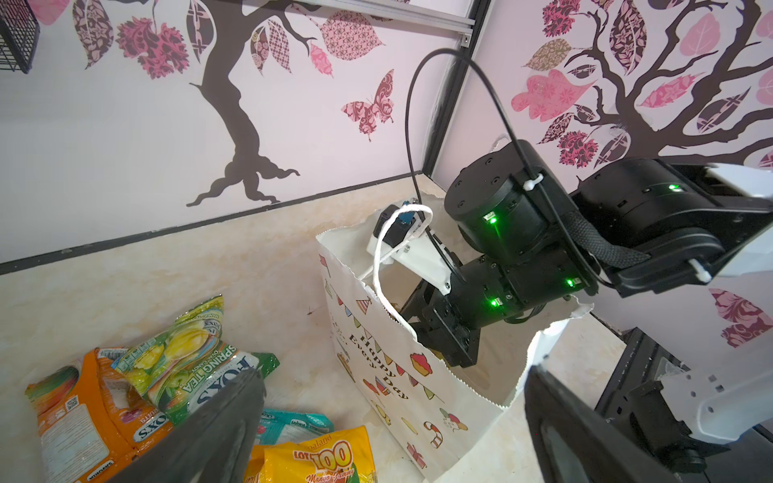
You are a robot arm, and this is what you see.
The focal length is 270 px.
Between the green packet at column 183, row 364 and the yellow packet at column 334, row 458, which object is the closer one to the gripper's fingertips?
yellow packet

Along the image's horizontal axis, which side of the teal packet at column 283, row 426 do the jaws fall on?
right

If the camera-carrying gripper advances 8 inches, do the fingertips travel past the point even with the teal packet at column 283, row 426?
yes

